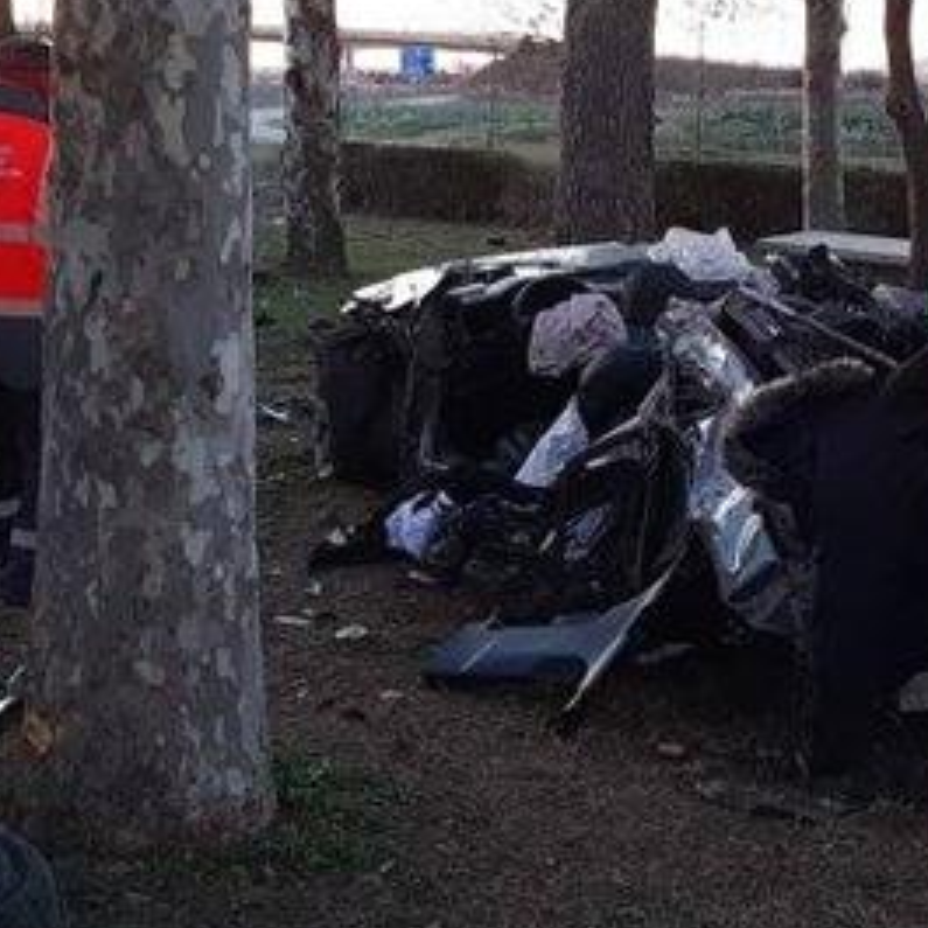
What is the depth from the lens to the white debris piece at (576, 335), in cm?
655.1
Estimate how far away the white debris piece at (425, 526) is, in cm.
654.7
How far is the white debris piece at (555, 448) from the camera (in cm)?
616.4
